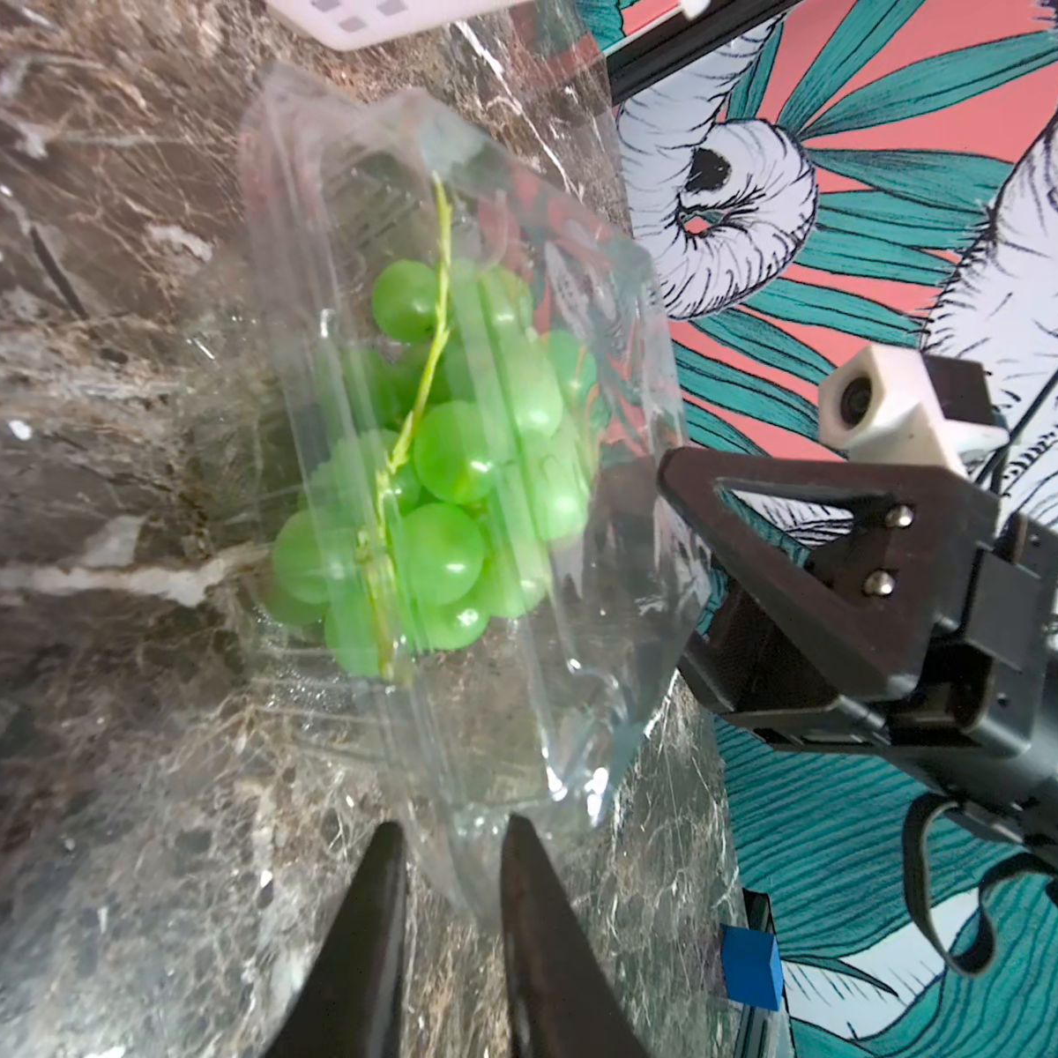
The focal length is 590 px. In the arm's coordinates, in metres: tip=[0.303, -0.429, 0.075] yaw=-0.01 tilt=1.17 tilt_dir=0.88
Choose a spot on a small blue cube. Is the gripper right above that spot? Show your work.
Small blue cube: pixel (754, 979)
Going straight down, the gripper lands at: (227, 823)
Gap right in the image ≈ 0.401 m
Gap up in the image ≈ -0.126 m
Image right, in the arm's axes = (cos(yaw), sin(yaw)) = (cos(-0.01), sin(-0.01)) = (1.000, -0.010)
Image up, in the arm's axes = (-sin(yaw), cos(yaw)) = (0.010, 1.000)
Move = gap right × image right + gap up × image up = 0.401 × (1.000, -0.010) + (-0.126) × (0.010, 1.000) = (0.400, -0.130) m
New position = tip + move = (0.303, -0.429) + (0.400, -0.130) = (0.703, -0.559) m
Length of the move = √(0.400² + (-0.130)²) = 0.421 m
Lined up (within 0.02 m)? 0.421 ≥ 0.02, so no
